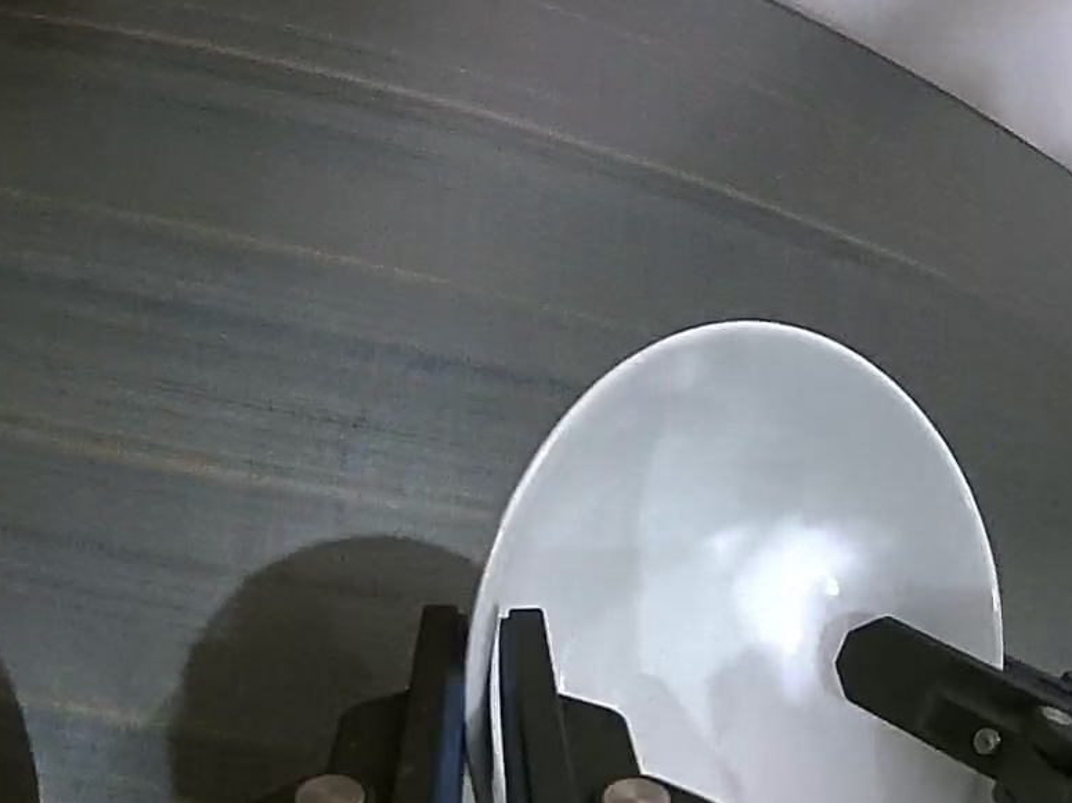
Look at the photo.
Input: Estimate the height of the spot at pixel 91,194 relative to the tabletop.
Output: 0.0 cm.
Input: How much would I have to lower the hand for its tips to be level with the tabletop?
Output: 12.0 cm.
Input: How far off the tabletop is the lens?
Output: 24.7 cm.
